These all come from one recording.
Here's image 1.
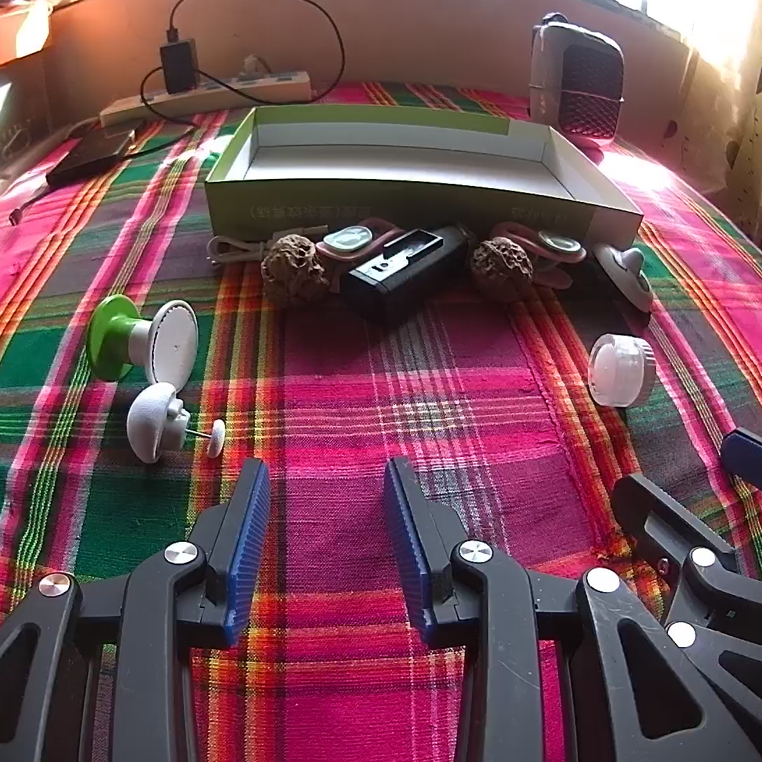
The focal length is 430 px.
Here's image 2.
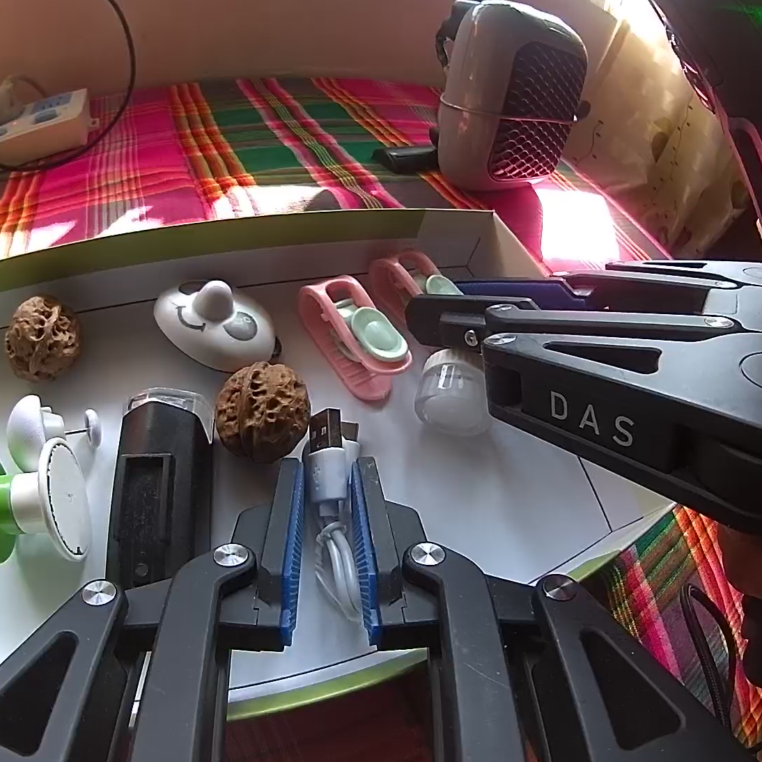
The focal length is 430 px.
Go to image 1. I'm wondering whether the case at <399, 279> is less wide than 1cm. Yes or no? No.
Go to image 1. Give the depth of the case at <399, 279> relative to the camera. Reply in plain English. As far as I can tell, the case at <399, 279> is 16.3cm from the camera.
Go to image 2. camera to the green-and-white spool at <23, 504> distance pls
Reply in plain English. Looking through the camera, the green-and-white spool at <23, 504> is about 8.5cm away.
